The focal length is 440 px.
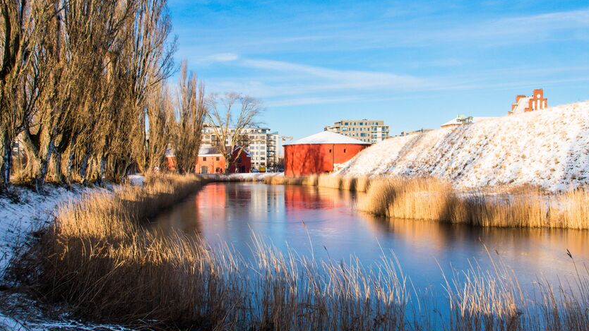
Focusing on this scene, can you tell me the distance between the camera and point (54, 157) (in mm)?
11457

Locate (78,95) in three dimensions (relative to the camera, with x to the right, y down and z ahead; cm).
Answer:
(-520, -168, 1071)

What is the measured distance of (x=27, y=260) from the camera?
4540 mm

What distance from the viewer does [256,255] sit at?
7.56 metres

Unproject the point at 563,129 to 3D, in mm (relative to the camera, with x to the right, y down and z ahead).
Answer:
(12186, -1627, 19782)

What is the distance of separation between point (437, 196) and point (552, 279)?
21.6 feet

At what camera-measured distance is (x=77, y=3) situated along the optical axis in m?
11.0

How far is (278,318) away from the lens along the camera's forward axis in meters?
3.56

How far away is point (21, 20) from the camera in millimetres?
8795

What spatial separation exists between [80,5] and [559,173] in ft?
56.1

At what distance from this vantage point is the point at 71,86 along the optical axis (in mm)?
10410

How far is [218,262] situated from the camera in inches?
217

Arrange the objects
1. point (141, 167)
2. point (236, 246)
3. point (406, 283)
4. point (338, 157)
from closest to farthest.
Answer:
point (406, 283) < point (236, 246) < point (141, 167) < point (338, 157)

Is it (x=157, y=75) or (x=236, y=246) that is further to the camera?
(x=157, y=75)

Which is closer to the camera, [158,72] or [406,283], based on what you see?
[406,283]

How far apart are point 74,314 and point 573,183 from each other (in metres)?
16.7

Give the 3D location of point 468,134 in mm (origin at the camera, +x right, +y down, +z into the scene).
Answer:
(10423, -1858, 26280)

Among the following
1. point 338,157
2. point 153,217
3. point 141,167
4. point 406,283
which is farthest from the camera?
point 338,157

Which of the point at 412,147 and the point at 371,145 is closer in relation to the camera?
the point at 412,147

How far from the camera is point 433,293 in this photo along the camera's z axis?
5.49m

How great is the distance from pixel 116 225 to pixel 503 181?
16.2 meters

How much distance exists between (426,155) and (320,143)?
17.8m

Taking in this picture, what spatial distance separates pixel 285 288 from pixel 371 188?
1171cm
